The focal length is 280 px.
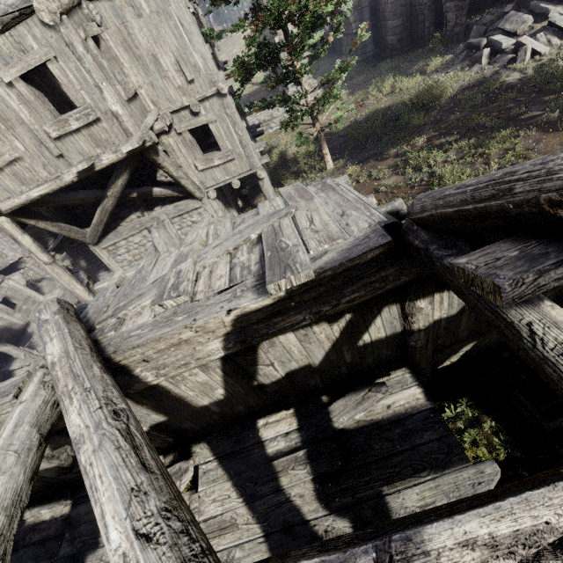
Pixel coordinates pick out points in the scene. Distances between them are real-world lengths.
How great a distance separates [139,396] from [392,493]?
3.80m

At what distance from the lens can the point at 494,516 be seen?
4.56 ft

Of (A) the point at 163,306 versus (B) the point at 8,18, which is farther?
(B) the point at 8,18

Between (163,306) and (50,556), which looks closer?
(163,306)

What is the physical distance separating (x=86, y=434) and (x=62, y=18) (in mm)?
8124

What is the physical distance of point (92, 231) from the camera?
10.2 metres

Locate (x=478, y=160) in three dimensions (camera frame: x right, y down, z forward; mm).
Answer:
(6106, -3740, 8703)

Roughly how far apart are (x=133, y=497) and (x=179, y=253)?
353 cm

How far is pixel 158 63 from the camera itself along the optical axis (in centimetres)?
814

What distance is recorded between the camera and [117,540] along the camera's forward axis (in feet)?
5.16

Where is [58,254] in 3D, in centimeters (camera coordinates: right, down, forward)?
(-950, -114, 1199)

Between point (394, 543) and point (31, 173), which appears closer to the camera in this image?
point (394, 543)

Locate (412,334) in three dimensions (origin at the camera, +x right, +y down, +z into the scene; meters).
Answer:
(1.96, 0.80, 4.23)

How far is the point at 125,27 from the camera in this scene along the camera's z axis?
7633 millimetres

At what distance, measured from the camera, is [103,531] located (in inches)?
65.2

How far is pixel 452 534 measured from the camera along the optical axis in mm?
1403

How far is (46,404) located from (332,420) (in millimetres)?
3936

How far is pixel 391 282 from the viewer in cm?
327

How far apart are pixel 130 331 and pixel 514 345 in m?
3.74

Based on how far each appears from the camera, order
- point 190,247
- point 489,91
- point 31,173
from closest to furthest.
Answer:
point 190,247
point 31,173
point 489,91

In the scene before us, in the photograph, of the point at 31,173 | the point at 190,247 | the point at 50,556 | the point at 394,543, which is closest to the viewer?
the point at 394,543

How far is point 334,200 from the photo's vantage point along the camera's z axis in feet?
14.1

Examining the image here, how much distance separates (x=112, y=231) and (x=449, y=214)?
38.7 feet
